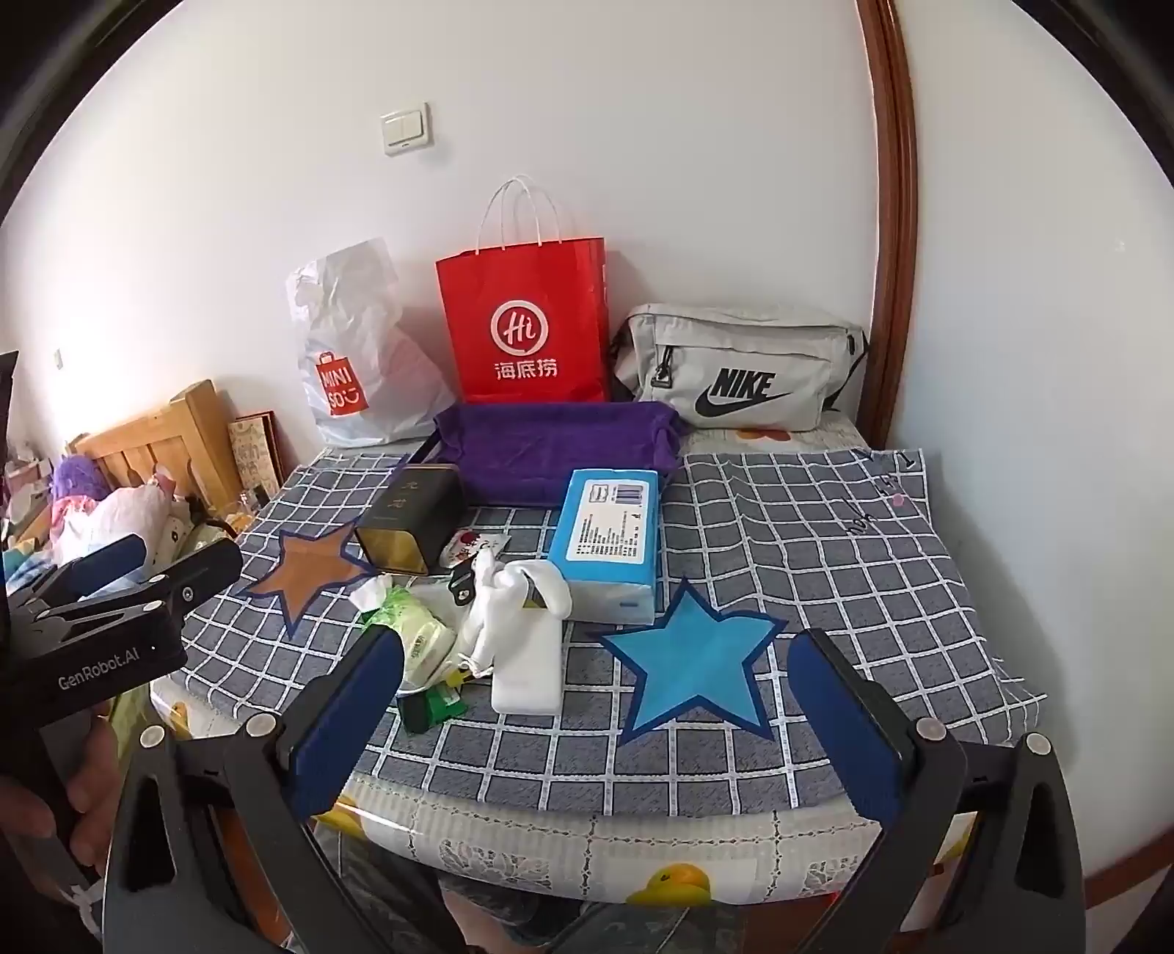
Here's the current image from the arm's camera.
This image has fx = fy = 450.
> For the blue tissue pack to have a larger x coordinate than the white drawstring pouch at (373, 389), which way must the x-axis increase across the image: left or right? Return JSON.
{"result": "right"}
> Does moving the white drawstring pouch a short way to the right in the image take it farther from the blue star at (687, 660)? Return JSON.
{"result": "no"}
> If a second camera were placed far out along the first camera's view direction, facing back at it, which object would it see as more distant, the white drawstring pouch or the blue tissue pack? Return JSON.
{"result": "the blue tissue pack"}
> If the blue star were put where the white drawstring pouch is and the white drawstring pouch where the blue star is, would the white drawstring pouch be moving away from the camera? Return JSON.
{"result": "no"}
